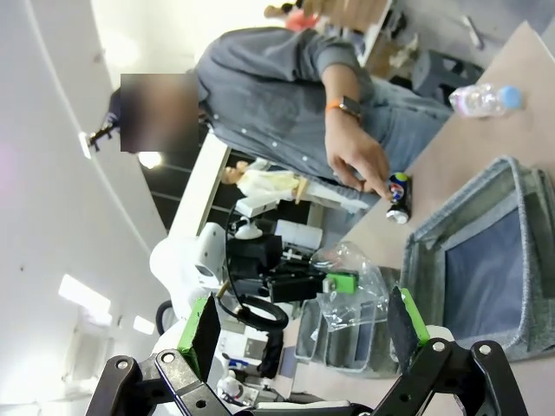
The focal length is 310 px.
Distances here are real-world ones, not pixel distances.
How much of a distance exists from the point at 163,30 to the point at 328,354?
3.687m

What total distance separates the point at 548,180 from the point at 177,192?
617.5 cm

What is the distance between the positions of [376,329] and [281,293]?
0.263m

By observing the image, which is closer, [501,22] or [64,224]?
[501,22]

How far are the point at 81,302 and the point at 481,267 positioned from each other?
2964 millimetres

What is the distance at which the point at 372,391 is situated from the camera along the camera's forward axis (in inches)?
23.99

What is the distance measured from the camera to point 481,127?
45.4cm

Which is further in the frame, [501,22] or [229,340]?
[229,340]

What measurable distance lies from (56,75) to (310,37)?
75.57 inches

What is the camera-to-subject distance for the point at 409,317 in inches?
4.34

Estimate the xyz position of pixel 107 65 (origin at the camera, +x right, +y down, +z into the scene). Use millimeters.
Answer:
(-1433, -1296, 2259)

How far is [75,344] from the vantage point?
2.296m

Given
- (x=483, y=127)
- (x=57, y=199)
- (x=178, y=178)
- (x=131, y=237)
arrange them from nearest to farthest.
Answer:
1. (x=483, y=127)
2. (x=57, y=199)
3. (x=131, y=237)
4. (x=178, y=178)

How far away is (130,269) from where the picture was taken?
3.531m

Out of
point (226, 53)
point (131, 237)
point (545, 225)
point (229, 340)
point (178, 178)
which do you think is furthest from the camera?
point (178, 178)

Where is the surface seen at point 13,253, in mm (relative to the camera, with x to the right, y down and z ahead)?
(-1622, 231, 1487)

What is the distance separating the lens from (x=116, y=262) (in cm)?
311.9

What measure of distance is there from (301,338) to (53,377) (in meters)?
2.227

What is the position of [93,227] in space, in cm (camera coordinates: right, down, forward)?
(-162.9, 10.0, 254.3)

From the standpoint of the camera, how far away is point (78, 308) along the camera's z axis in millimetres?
2374

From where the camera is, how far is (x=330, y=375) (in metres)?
0.907

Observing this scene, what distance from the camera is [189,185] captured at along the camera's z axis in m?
6.212
